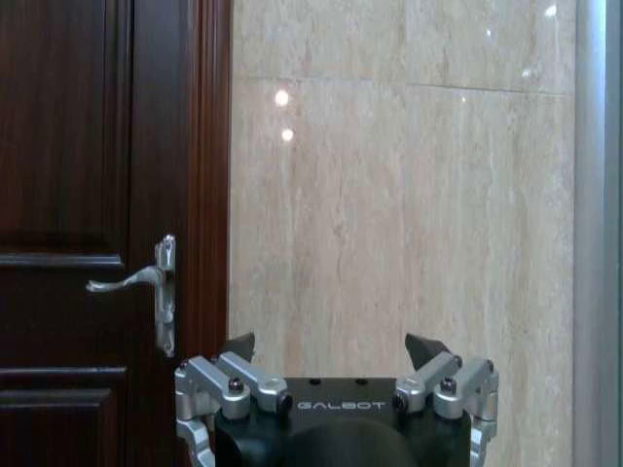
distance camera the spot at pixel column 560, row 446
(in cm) 48.0
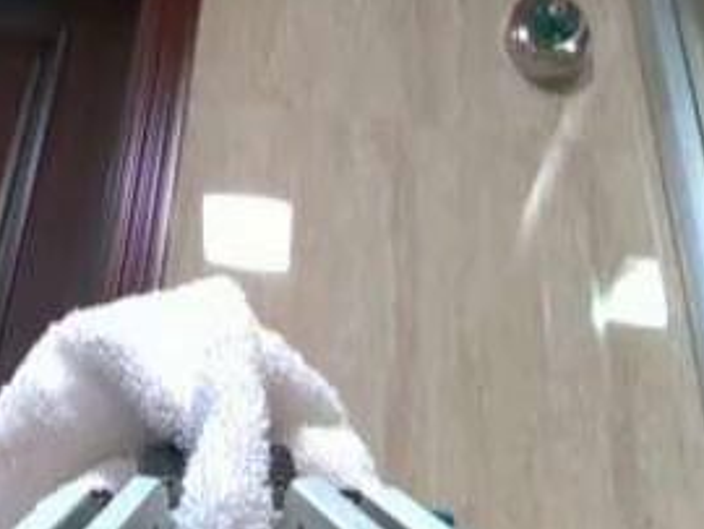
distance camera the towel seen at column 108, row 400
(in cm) 22.6
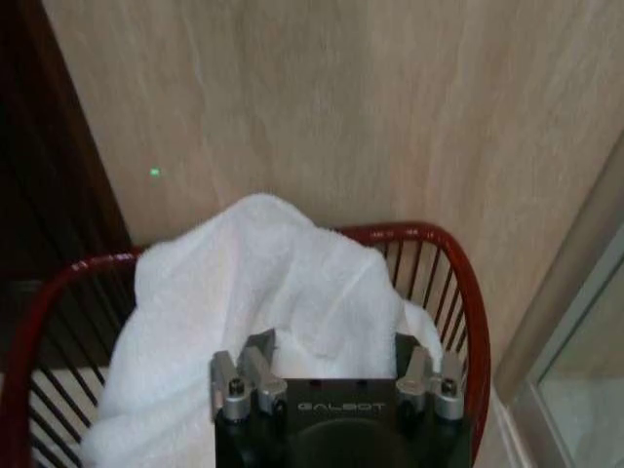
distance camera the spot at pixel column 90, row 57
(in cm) 23.1
